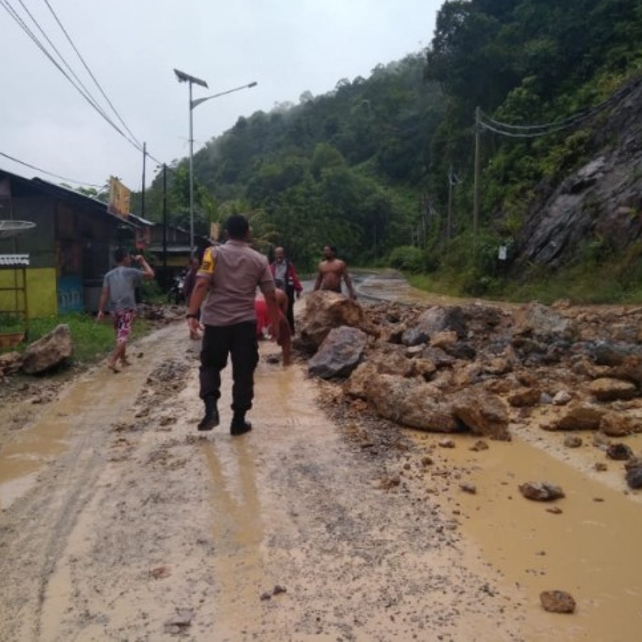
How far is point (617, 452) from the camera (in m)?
4.336
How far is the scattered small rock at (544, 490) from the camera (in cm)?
377.3
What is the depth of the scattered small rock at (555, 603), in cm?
261.1
